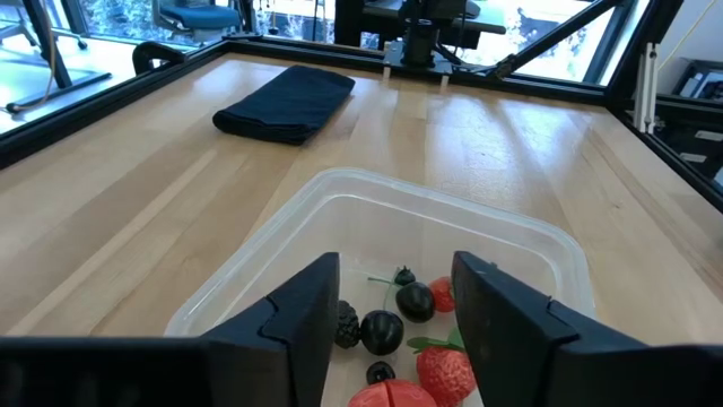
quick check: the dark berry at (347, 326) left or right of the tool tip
Left.
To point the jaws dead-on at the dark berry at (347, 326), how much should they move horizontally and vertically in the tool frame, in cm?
2.1 centimetres to the left, then 9.0 centimetres down.
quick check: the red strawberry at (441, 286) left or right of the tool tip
Right.
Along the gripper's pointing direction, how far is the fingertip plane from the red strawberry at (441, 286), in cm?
12.3 centimetres.
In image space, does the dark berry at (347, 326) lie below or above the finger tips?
Below.
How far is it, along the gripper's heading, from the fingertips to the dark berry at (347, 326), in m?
0.089 metres.
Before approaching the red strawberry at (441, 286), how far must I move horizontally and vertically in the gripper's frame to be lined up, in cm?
4.2 centimetres to the right, then 8.3 centimetres down.
